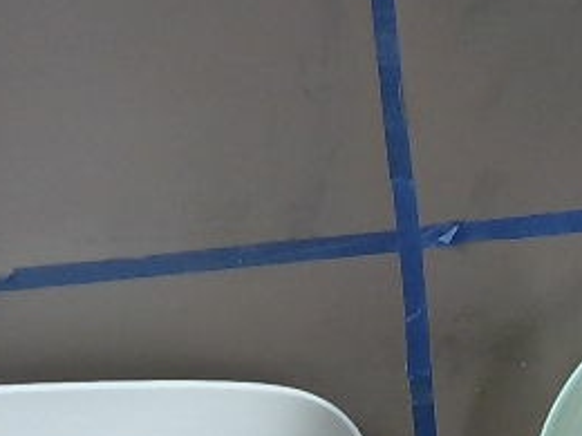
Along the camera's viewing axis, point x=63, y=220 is 18.2 inches out.
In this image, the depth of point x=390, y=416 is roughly 18.1 inches.
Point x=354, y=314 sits 18.0 inches from the camera.
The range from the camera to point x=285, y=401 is 17.2 inches.
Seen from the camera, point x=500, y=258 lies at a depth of 17.6 inches.
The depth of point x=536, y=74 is 17.3 inches.
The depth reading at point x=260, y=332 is 18.1 inches.
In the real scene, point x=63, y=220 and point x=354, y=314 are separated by 5.3 inches, point to point.
